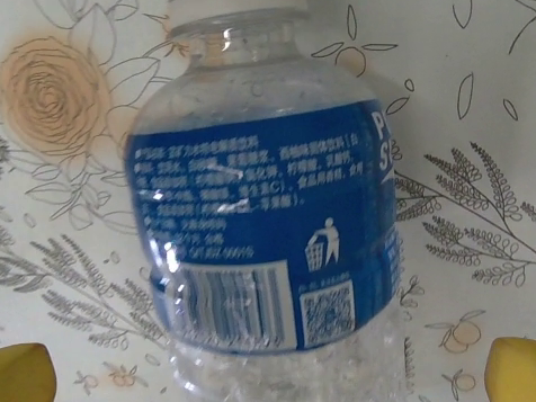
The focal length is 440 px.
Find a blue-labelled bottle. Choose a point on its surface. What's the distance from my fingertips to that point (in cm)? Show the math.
Where the fingertips would meet: pixel (270, 362), depth ≈ 9.3 cm
Blue-labelled bottle: pixel (259, 169), depth ≈ 7.8 cm
Ahead = object depth - fingertip depth = 7.8 - 9.3 = -1.5 cm
Right of the fingertips ≈ -0.2 cm
Down from the fingertips ≈ -4.0 cm
Distance = √(ahead² + right² + down²) = √((-1.5)² + (-0.2)² + (-4.0)²) = 4.3 cm
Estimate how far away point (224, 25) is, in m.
0.088
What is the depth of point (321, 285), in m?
0.084
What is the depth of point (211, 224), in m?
0.081
